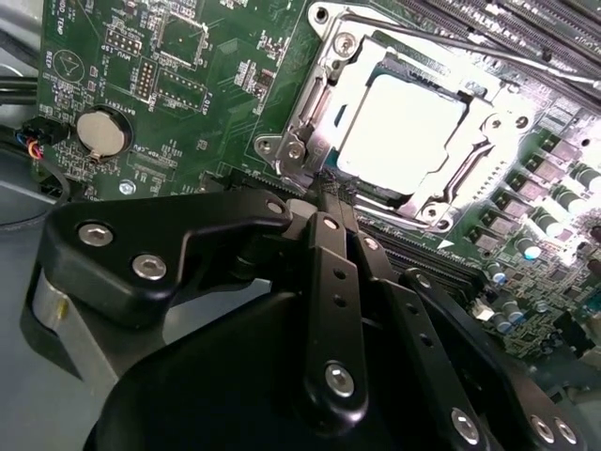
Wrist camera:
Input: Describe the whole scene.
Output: A motherboard fills the upper part of the view, with a brightly lit processor in a metal socket frame and a round coin battery off to the left. Black mechanical fingers with metal screws reach in from the bottom, their tips close to the socket. Long slots run along the top right corner, and rows of small components sit on the right side.
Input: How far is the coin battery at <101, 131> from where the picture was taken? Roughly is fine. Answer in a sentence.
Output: It's roughly 156mm from the lens.
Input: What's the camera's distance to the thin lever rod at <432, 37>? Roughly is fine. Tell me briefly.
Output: Roughly 138mm from the viewpoint.
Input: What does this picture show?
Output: A black robotic gripper with several fingers is reaching over a computer motherboard next to its processor socket.
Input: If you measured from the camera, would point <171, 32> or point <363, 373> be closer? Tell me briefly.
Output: Going with point <363, 373>.
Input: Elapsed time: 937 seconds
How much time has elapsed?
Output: 937 seconds
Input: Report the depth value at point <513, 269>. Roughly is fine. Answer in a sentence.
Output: I'd say 193mm.
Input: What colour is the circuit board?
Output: The circuit board is green.
